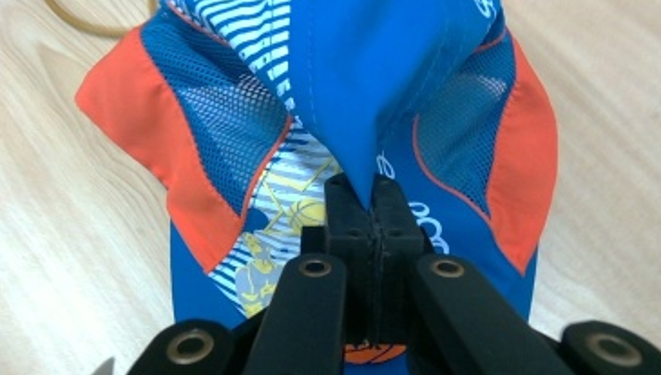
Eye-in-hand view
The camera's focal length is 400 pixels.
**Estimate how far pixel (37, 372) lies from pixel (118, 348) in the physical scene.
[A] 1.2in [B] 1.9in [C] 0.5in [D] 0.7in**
B

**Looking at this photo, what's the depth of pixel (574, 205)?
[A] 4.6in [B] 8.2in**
B

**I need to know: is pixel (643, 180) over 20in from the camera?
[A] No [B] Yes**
A

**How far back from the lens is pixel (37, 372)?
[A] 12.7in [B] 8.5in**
B

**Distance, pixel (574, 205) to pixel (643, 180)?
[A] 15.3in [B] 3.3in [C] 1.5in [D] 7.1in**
C

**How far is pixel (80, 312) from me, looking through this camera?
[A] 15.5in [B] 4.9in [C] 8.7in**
C

